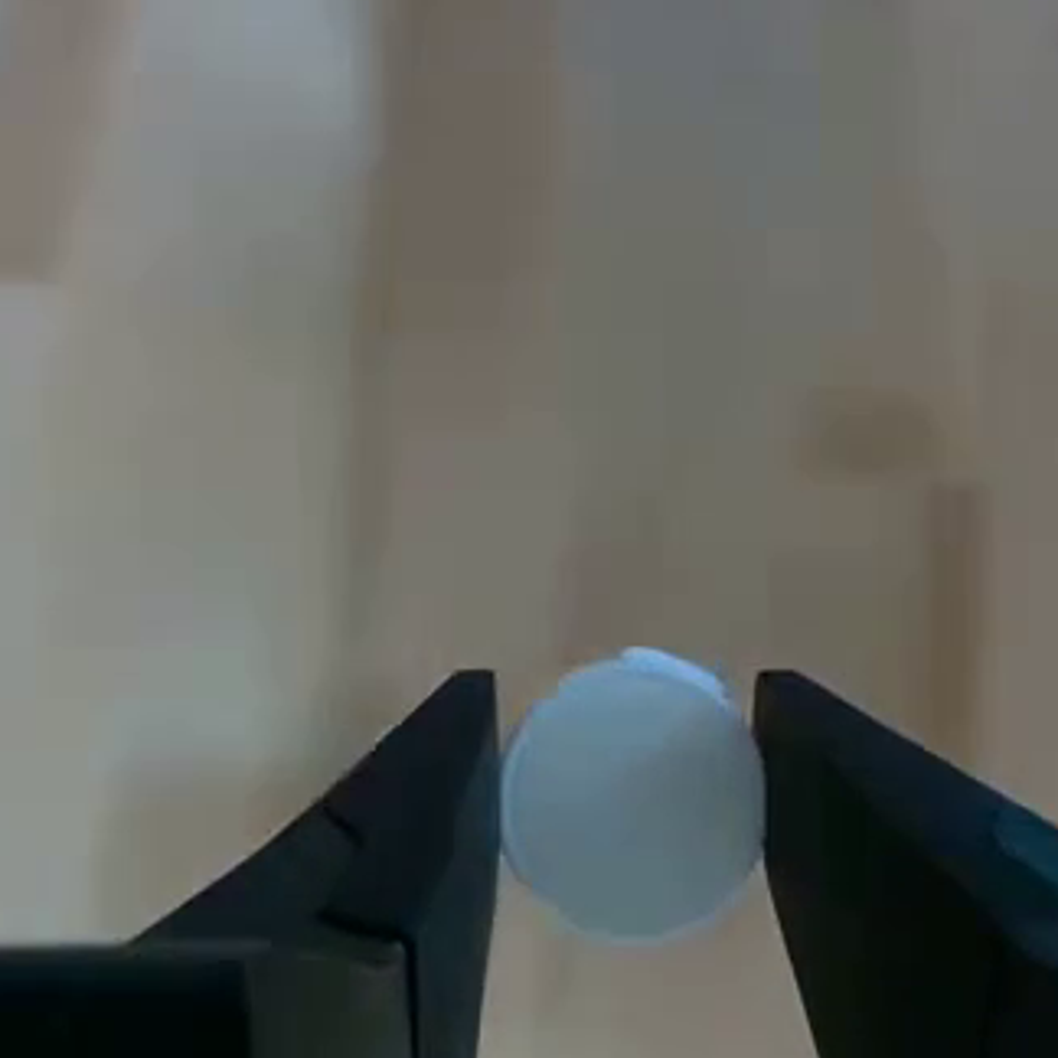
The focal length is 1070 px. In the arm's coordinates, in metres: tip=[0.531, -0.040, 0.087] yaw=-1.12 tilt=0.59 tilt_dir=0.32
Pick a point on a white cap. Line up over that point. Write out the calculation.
White cap: at (635, 762)
Spot straight below the gripper: (654, 735)
Error right in the picture: about -0.004 m
Error up in the picture: about -0.004 m
Picture right, in the arm's axes = (cos(yaw), sin(yaw)) = (cos(-1.12), sin(-1.12)) = (0.436, -0.900)
Picture up, in the arm's axes = (-sin(yaw), cos(yaw)) = (0.900, 0.436)
Move = error right * picture right + error up * picture up = -0.004 * (0.436, -0.900) + (-0.004) * (0.900, 0.436) = (-0.005, 0.002) m
New position = tip + move = (0.531, -0.040) + (-0.005, 0.002) = (0.526, -0.038) m
Length of the move = sqrt((-0.005)^2 + 0.002^2) = 0.005 m
Already lined up (within 0.02 m)? 0.005 < 0.02, so yes
